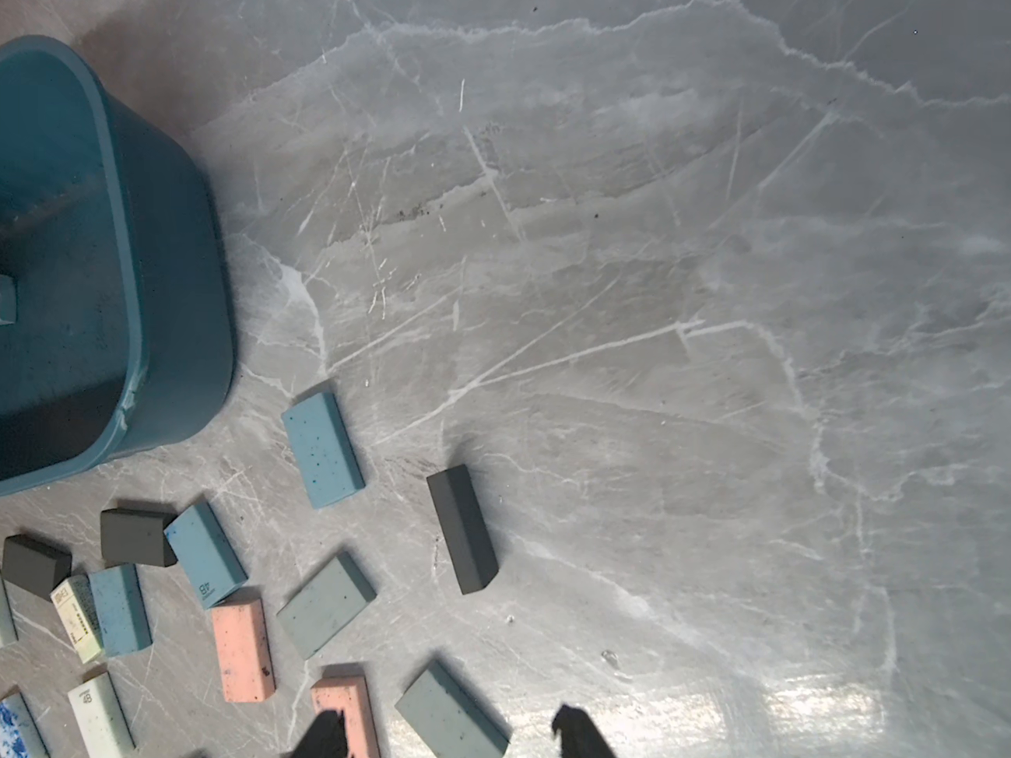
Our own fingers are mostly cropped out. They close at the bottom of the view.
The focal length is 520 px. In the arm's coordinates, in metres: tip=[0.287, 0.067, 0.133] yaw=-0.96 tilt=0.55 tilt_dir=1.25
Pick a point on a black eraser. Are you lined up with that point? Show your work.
Black eraser: at (461, 528)
Where the gripper would land: (561, 567)
Gap right in the picture ~ -0.034 m
Gap up in the picture ~ 0.016 m
Picture right, in the arm's axes = (cos(yaw), sin(yaw)) = (cos(-0.96), sin(-0.96)) = (0.574, -0.819)
Picture up, in the arm's axes = (-sin(yaw), cos(yaw)) = (0.819, 0.574)
Move = gap right * picture right + gap up * picture up = -0.034 * (0.574, -0.819) + 0.016 * (0.819, 0.574) = (-0.006, 0.037) m
Goal = tip + move = (0.287, 0.067) + (-0.006, 0.037) = (0.281, 0.104) m
Distance to move = sqrt((-0.006)**2 + 0.037**2) = 0.037 m
Lined up (within 0.02 m)? 0.037 >= 0.02, so no
